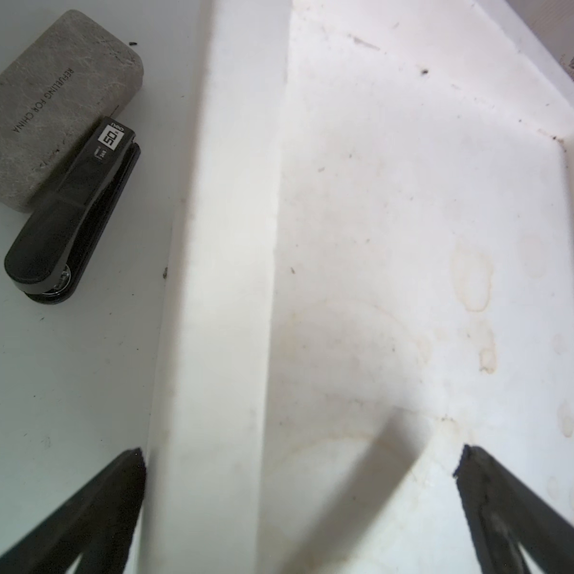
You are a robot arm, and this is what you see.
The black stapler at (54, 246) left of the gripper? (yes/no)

Yes.

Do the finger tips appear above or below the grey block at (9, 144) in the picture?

Below.

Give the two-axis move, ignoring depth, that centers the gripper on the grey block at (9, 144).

22.2 cm to the left, then 6.6 cm up.

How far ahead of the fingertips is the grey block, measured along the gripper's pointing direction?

19.8 cm.

